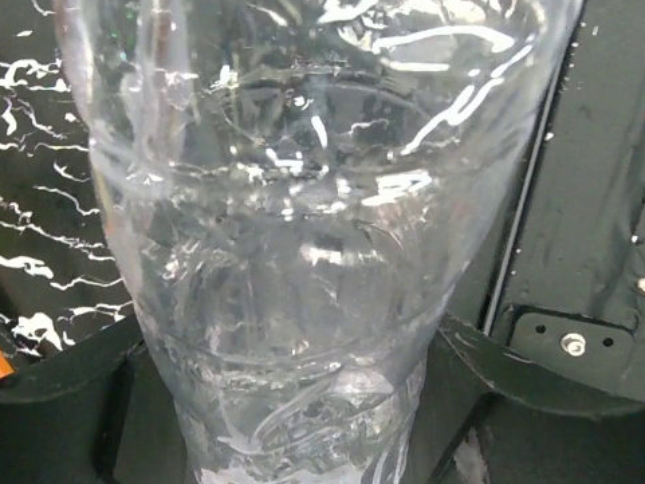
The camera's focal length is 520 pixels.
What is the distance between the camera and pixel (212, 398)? It's 0.098 m away.
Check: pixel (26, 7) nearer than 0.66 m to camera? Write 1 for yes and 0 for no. 1
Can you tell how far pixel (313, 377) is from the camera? Approximately 0.097 m.
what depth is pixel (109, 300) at Looks like 0.388 m.
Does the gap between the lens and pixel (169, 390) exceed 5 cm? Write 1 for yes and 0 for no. 1
